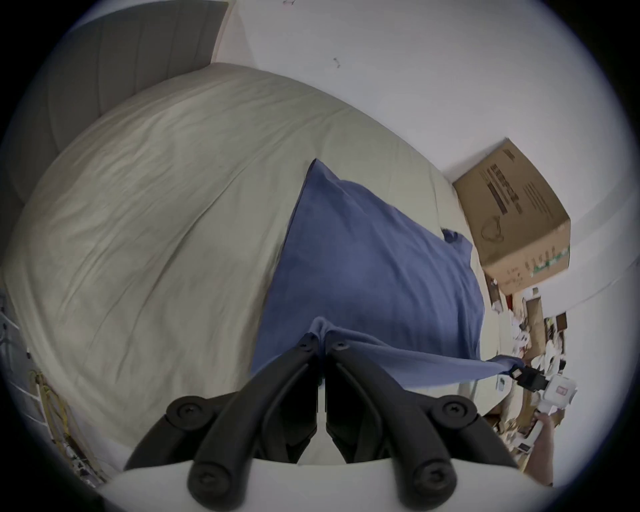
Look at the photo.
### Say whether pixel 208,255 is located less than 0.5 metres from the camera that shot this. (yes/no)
yes

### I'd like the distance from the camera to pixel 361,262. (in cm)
Maybe 29.8 centimetres.

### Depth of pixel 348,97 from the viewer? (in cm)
Approximately 67.3 centimetres.

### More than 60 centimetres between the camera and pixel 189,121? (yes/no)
no

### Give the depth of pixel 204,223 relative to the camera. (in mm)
I'd estimate 217 millimetres.

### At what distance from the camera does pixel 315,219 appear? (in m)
Somewhere near 0.293 metres.

